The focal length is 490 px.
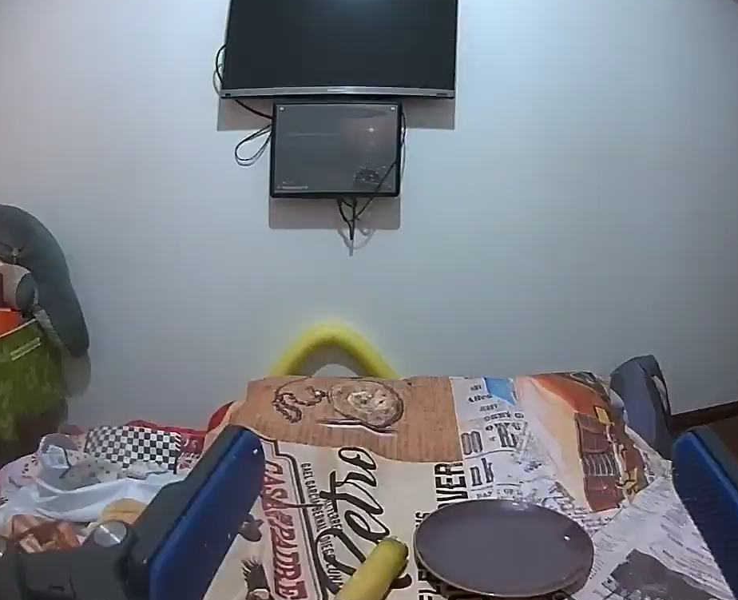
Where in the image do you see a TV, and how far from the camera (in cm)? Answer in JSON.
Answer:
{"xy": [341, 34], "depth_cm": 134.9}

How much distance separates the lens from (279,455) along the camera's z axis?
0.67 m

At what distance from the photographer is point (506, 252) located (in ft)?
5.17

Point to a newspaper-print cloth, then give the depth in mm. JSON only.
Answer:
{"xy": [341, 478], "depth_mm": 635}

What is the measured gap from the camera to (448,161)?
1510mm

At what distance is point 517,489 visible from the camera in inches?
23.65

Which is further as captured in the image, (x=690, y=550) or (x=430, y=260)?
(x=430, y=260)

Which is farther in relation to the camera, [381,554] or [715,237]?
[715,237]

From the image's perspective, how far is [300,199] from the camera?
59.41 inches

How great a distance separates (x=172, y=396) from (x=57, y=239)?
688 millimetres

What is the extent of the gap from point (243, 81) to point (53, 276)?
34.37 inches

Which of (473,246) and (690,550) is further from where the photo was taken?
(473,246)

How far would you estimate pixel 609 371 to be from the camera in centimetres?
168.7

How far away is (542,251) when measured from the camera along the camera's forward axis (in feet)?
5.18

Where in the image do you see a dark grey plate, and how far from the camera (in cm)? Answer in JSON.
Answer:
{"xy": [505, 547], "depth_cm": 48.3}

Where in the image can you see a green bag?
(1,374)

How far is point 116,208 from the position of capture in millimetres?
1473

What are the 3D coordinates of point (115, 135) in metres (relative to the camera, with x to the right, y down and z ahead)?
(-0.878, -0.529, 1.431)

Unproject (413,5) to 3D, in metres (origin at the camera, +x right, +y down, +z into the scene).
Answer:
(0.100, -0.921, 1.341)

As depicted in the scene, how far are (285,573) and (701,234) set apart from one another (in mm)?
1886

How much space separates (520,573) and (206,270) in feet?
4.41
